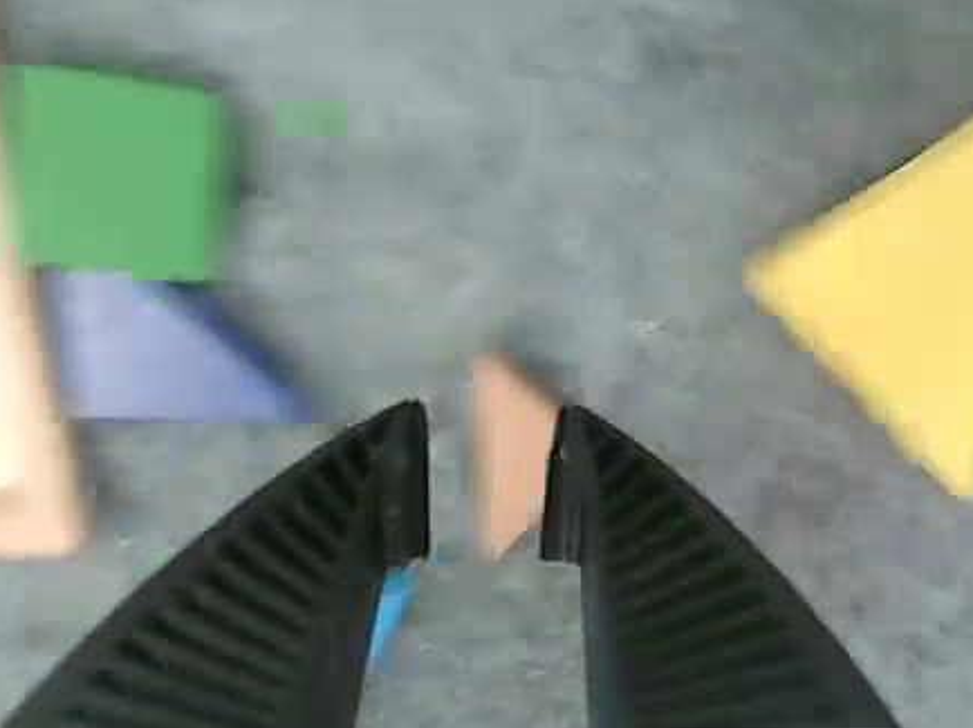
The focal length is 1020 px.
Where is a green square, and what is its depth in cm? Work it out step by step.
Location: (124, 169)
Edges: (11, 162), (231, 187)
Apparent size = sqrt((231 - 11)^2 + (187 - 162)^2) = 221 px
Actual size: about 3.9 cm
Distance from the camera = focal length * actual size / apparent size = 1020 * 3.9 / 221 = 18.0 cm
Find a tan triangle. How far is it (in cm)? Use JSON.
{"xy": [519, 413], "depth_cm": 21.4}
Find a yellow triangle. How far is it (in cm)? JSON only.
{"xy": [906, 285], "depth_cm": 20.4}
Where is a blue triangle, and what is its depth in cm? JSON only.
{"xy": [144, 348], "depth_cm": 20.6}
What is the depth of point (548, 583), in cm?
22.9
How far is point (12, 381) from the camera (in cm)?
20.6
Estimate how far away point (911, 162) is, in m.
0.20
